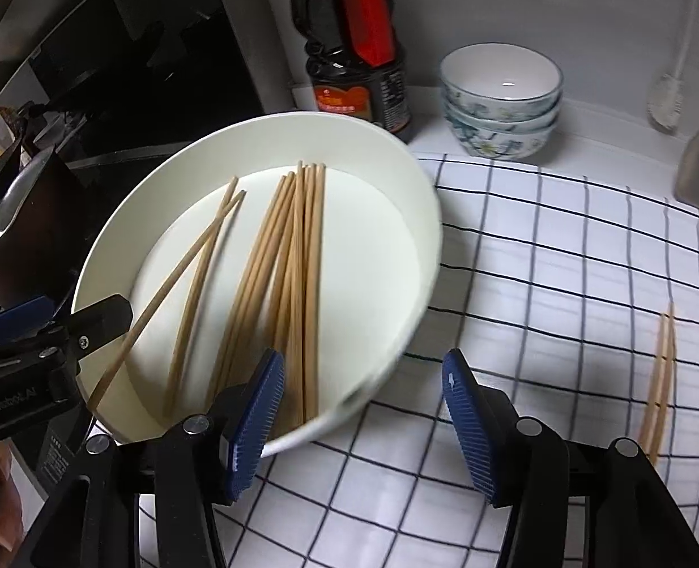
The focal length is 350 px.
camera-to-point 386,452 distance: 204 millimeters
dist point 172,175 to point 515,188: 325 millimeters
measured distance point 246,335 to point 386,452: 124 millimeters
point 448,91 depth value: 267 millimeters
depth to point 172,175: 302 millimeters
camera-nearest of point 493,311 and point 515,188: point 493,311
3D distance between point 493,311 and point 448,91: 194 millimeters
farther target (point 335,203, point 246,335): point 335,203
